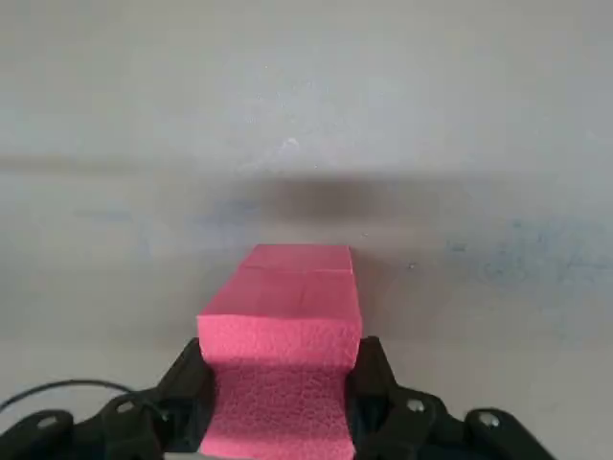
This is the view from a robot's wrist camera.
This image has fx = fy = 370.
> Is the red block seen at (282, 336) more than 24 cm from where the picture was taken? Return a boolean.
false
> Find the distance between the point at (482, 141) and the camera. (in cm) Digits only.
23.2
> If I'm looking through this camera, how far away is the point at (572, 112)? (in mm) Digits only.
227
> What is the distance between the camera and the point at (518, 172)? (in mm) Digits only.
235
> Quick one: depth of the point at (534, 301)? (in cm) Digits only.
25.0
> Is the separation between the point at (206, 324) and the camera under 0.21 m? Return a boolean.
true
